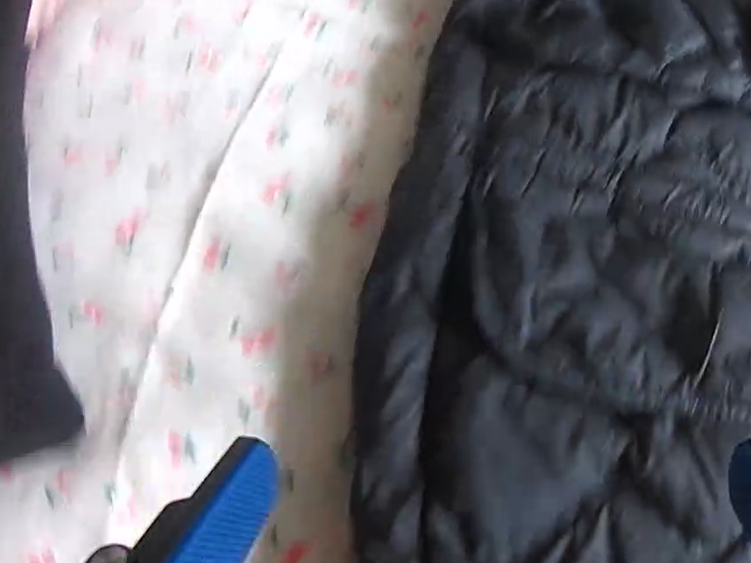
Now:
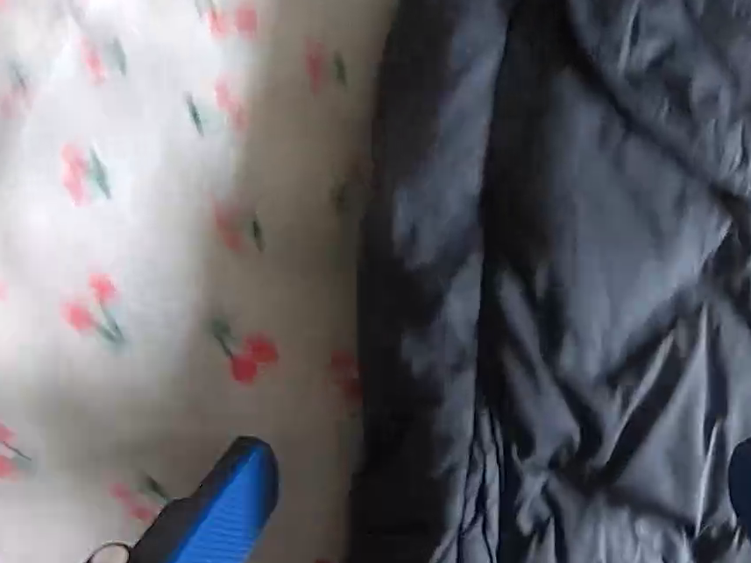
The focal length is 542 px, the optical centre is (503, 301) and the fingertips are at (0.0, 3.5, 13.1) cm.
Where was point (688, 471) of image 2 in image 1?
out of view
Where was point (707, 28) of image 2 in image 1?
[613, 269]
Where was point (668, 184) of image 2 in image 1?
[564, 426]
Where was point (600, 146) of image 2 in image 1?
[503, 411]
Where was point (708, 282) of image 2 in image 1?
[608, 487]
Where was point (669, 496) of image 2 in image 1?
out of view
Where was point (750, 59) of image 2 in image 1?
[658, 281]
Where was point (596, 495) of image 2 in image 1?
out of view
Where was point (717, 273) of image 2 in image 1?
[619, 477]
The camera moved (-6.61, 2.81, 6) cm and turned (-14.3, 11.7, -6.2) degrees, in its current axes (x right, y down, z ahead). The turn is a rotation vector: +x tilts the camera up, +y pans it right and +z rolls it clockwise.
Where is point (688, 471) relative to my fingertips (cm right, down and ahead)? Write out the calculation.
In image 1: out of view, so can't triangulate
Depth ≈ 14.2 cm
Right of the camera ≈ 5.3 cm
Down from the camera ≈ 4.8 cm
Offset = (right, down, depth) - fingertips = (5.3, 4.8, 14.2) - (0.0, 3.5, 13.1) = (5.3, 1.3, 1.1) cm
Is that point where the fingertips would close? no
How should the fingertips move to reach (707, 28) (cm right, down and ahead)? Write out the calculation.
In image 1: (613, 269)
Lens distortion: too large to triangulate
Depth ≈ 16.8 cm
Right of the camera ≈ 7.4 cm
Down from the camera ≈ -9.9 cm
Offset = (right, down, depth) - fingertips = (7.4, -9.9, 16.8) - (0.0, 3.5, 13.1) = (7.4, -13.4, 3.7) cm
Is that point where the fingertips would close? no
